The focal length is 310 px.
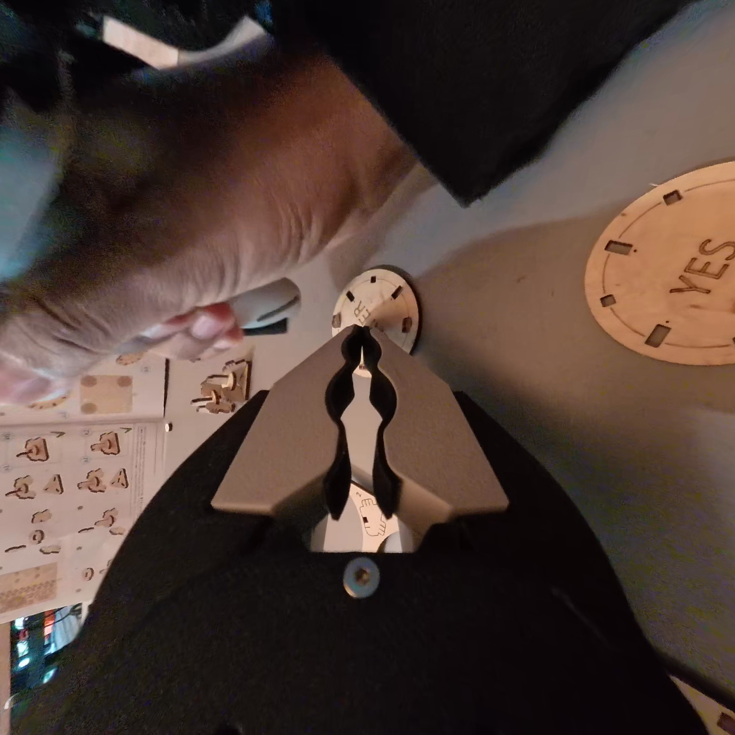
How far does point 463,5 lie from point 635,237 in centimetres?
7.6

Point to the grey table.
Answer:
(520, 433)

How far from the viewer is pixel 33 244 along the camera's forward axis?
0.197 feet

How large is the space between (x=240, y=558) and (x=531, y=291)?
4.57 inches

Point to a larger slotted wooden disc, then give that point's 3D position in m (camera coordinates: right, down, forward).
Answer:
[656,278], at (0.083, -0.026, 0.089)

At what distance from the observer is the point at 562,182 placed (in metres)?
0.105

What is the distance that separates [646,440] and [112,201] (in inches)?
5.87

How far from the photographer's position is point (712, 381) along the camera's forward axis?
0.083 meters

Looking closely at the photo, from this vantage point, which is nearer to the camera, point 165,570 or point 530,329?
point 165,570

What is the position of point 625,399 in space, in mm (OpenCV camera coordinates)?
(79, 10, 94)

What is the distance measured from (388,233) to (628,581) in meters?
0.157

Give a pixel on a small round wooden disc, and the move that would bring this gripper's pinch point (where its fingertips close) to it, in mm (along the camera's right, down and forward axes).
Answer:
[381, 302], offset (7, -17, -4)

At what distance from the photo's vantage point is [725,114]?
0.268 ft

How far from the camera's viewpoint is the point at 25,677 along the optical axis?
1.502 metres

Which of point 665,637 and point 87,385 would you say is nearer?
point 665,637

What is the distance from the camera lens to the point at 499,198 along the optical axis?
117 mm

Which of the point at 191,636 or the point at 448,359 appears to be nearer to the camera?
the point at 191,636

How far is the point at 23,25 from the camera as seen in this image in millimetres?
36

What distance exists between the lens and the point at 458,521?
2.46 inches

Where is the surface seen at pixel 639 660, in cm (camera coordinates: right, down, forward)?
(3.9, 4.3, 4.5)
